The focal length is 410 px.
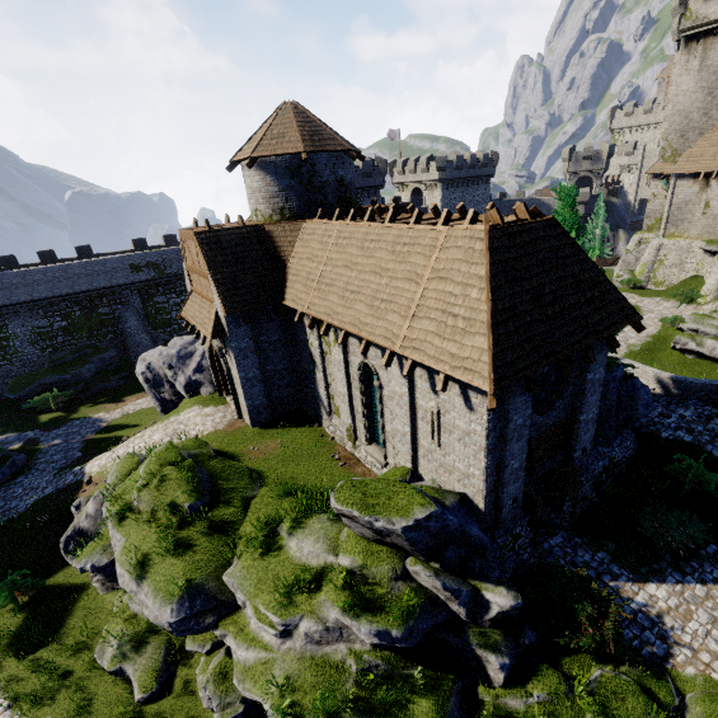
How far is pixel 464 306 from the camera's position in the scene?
10501mm

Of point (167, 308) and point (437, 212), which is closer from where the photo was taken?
point (437, 212)

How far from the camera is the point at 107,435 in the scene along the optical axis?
29215mm

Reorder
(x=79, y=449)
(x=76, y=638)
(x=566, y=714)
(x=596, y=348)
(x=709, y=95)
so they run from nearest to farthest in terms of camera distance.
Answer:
(x=566, y=714), (x=596, y=348), (x=76, y=638), (x=79, y=449), (x=709, y=95)

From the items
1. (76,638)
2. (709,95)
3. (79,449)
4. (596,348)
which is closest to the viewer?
(596,348)

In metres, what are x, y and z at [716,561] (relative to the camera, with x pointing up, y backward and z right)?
(-6.71, -12.76, 11.86)

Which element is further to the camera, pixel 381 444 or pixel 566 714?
pixel 381 444

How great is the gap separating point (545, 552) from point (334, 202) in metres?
17.0

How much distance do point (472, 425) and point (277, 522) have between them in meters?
7.06

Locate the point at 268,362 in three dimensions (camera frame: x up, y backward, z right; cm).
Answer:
(-20, -1976, -430)

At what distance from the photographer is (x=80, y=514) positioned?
18203 millimetres

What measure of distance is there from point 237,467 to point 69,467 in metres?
15.4

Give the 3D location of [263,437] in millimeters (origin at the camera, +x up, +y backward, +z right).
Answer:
(-3717, -19183, -4442)

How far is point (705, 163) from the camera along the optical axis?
3452cm

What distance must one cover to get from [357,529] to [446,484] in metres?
3.46

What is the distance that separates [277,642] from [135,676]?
6.66 m

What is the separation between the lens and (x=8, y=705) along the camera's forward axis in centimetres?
1339

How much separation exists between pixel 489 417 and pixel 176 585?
10068 mm

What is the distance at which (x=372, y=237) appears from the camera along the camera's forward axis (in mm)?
14407

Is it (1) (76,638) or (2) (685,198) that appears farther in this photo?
(2) (685,198)

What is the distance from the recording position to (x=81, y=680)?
13829 mm

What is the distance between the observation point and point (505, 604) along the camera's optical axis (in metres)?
10.0

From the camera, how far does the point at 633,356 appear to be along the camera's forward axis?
27.3m
